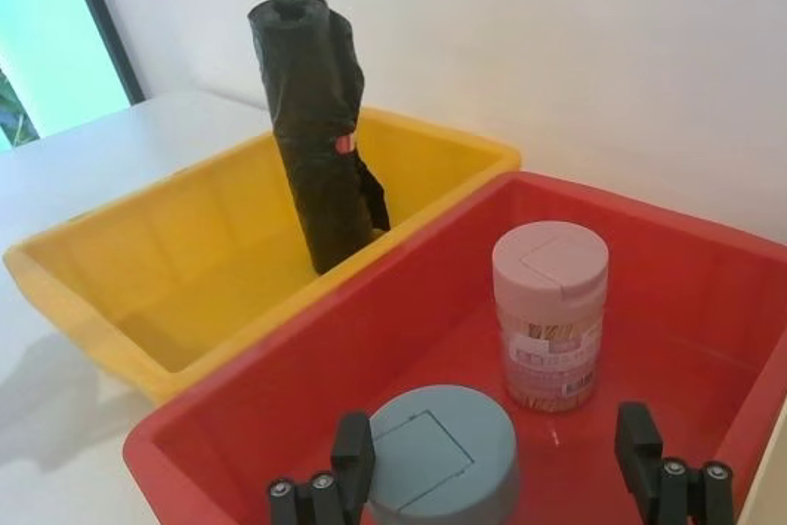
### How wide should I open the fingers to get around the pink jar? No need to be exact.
I'd put it at 0.05 m.

